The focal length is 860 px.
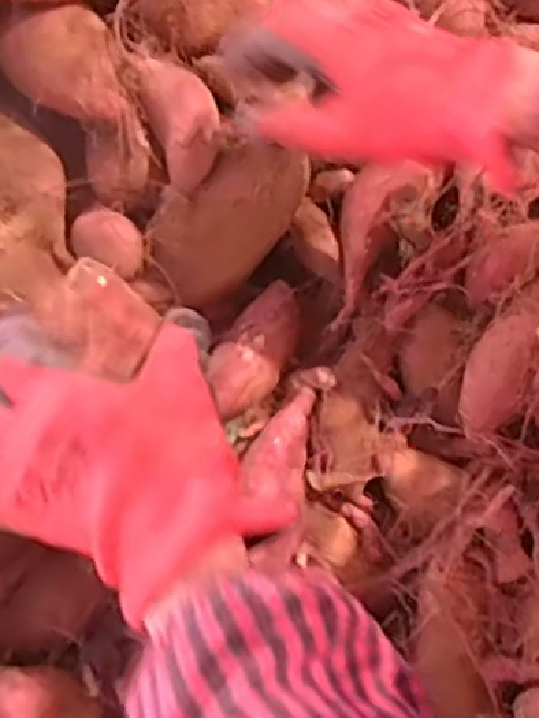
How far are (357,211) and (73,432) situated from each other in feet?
0.832

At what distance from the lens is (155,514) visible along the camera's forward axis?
1.206 feet

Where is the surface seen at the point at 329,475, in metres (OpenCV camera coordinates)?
(0.036, 0.066, 0.508)

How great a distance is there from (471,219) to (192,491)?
0.276 m

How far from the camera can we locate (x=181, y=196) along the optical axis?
0.524m

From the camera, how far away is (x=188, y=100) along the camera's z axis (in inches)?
20.35

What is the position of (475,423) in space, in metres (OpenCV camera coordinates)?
(0.120, 0.037, 0.494)

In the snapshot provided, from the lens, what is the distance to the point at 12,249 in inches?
21.22

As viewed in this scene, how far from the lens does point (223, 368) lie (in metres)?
0.526

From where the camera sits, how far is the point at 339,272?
1.812 ft

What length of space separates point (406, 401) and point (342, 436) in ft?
0.152

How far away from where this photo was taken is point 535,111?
361 mm

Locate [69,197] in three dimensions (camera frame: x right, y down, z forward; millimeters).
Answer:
(-125, -103, 547)

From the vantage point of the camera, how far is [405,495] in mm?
511

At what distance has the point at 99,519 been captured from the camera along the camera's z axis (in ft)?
1.243

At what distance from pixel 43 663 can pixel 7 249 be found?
0.235m

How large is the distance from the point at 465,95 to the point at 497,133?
0.023 m
